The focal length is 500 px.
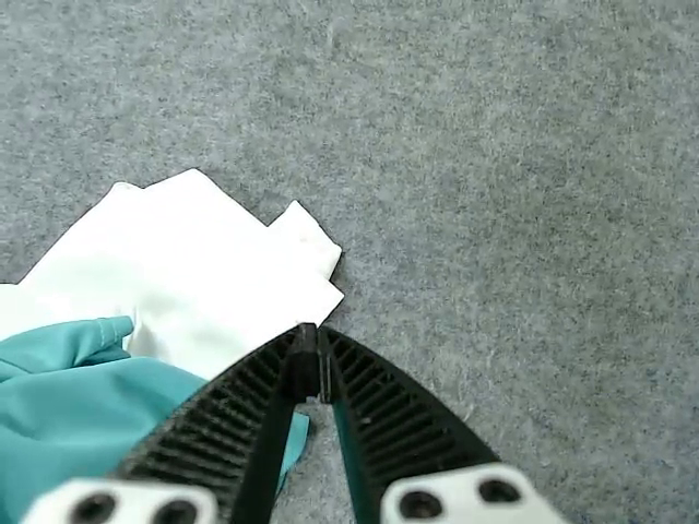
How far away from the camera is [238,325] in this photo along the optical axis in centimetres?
24.9

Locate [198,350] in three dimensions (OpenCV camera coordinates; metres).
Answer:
(-0.068, 0.046, 0.245)

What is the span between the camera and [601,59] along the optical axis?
272 millimetres

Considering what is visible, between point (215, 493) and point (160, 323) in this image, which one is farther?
point (160, 323)

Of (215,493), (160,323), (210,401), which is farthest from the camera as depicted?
(160,323)

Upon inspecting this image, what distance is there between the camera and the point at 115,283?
0.822ft

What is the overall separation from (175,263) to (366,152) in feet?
0.381

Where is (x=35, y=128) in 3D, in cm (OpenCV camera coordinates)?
(-16.5, -7.0, 27.4)

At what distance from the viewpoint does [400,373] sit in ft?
0.357

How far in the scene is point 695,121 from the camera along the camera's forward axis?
268 millimetres

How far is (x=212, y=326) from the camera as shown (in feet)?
0.813

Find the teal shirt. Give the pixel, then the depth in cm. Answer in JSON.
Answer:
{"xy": [76, 405], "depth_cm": 18.5}

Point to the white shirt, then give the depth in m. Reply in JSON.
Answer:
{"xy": [198, 263], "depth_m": 0.252}

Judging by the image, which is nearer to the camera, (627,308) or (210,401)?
(210,401)

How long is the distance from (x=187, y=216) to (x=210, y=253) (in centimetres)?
2.2

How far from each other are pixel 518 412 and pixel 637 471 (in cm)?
6.7

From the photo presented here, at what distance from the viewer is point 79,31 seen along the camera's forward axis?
27.7 centimetres

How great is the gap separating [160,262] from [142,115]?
0.085m

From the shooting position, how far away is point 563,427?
10.15 inches
